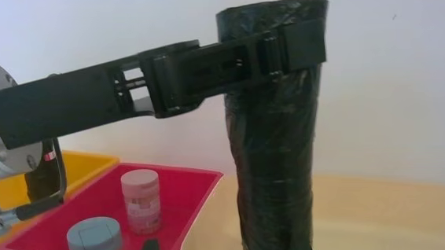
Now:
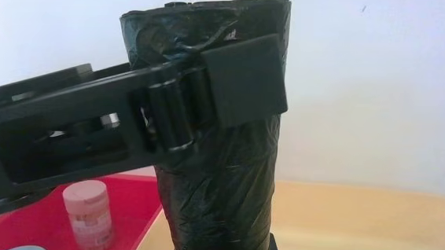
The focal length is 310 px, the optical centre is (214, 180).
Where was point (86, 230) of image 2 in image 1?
[139, 213]
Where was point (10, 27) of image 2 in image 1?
[74, 37]
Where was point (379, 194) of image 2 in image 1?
[410, 186]
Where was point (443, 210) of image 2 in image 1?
out of view
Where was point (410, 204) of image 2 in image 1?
[440, 196]
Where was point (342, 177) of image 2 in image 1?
[373, 172]
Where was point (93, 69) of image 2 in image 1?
hidden
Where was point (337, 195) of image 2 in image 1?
[369, 187]
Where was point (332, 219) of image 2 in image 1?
[364, 210]
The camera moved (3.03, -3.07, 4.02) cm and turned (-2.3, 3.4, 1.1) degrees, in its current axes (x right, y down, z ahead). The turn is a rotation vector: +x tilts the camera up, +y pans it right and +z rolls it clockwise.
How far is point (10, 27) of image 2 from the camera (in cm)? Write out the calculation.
In image 1: (74, 37)
Lens distortion: small
Corrected for the turn = (74, 37) rotated by (2.3, -3.4, -1.1) degrees = (45, 20)
Shift in x = 45 - 10 = 35 px
Pixels from centre = 45 - 214 = -169 px
Depth = (focal length × move right - pixels from centre × move ahead) / shift = (310 × 3.03 - (-169) × 4.02) / 35 = (939.3 - (-679.38)) / 35 = 1618.68 / 35 = 46.2 cm
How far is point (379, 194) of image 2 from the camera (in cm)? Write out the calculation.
In image 1: (410, 186)
Lens distortion: small
Corrected for the turn = (410, 186) rotated by (2.3, -3.4, -1.1) degrees = (385, 170)
Shift in y = 170 - 194 = -24 px
Pixels from centre = 170 - 180 = -10 px
Depth = (focal length × move down - pixels from centre × move ahead) / shift = (310 × (-3.07) - (-10) × 4.02) / (-24) = (-951.7 - (-40.2)) / (-24) = -911.5 / (-24) = 38.0 cm
